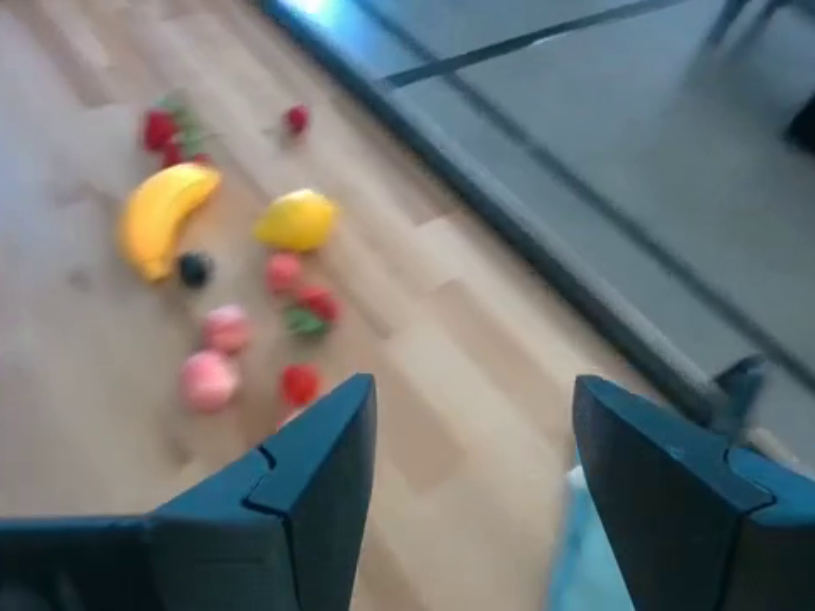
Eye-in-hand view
**Question:** Width of the lemon please.
**Answer:** 0.046 m.

**Question:** From this vantage point, how far off is the banana?
**Answer:** 0.378 m.

**Question:** What's the depth to the lemon?
**Answer:** 0.385 m.

